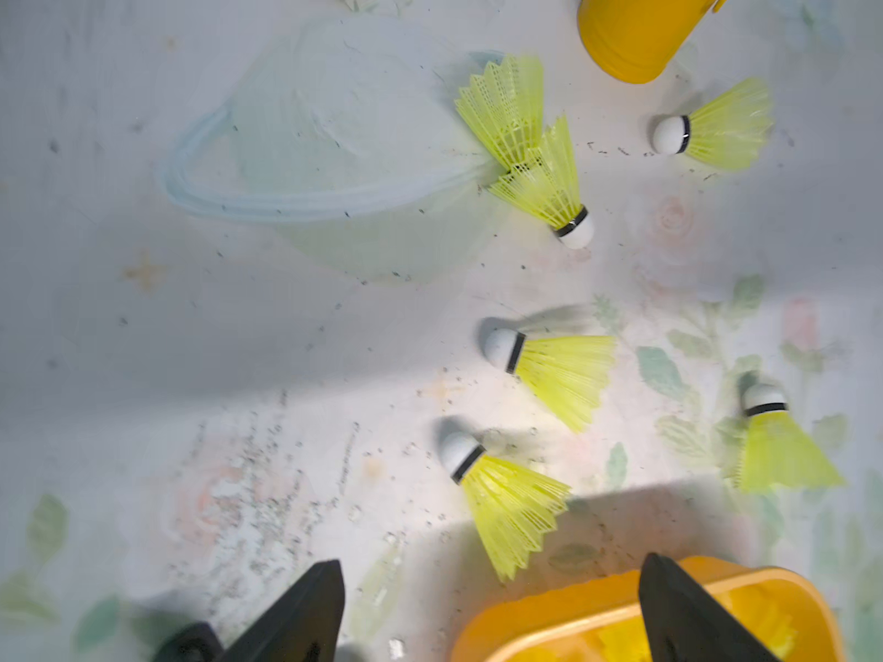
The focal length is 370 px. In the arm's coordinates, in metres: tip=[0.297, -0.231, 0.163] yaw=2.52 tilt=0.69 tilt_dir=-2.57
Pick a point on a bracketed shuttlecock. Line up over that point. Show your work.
Bracketed shuttlecock: pixel (500, 102)
Where the gripper would land: (423, 475)
Gap right in the picture: about 0.040 m
Gap up in the picture: about 0.227 m
Picture right, in the arm's axes = (cos(yaw), sin(yaw)) = (cos(2.52), sin(2.52)) = (-0.813, 0.582)
Picture up, in the arm's axes = (-sin(yaw), cos(yaw)) = (-0.582, -0.813)
Move = gap right * picture right + gap up * picture up = 0.040 * (-0.813, 0.582) + 0.227 * (-0.582, -0.813) = (-0.165, -0.161) m
Goal = tip + move = (0.297, -0.231) + (-0.165, -0.161) = (0.132, -0.392) m
Length of the move = sqrt((-0.165)^2 + (-0.161)^2) = 0.231 m
Already lined up (within 0.02 m)? 0.231 >= 0.02, so no
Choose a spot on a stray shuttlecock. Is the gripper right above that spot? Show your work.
Stray shuttlecock: pixel (721, 134)
Where the gripper would land: (423, 475)
Gap right in the picture: about 0.228 m
Gap up in the picture: about 0.245 m
Picture right, in the arm's axes = (cos(yaw), sin(yaw)) = (cos(2.52), sin(2.52)) = (-0.813, 0.582)
Picture up, in the arm's axes = (-sin(yaw), cos(yaw)) = (-0.582, -0.813)
Move = gap right * picture right + gap up * picture up = 0.228 * (-0.813, 0.582) + 0.245 * (-0.582, -0.813) = (-0.328, -0.066) m
Goal = tip + move = (0.297, -0.231) + (-0.328, -0.066) = (-0.031, -0.297) m
Length of the move = sqrt((-0.328)^2 + (-0.066)^2) = 0.335 m
Lined up (within 0.02 m)? 0.335 >= 0.02, so no
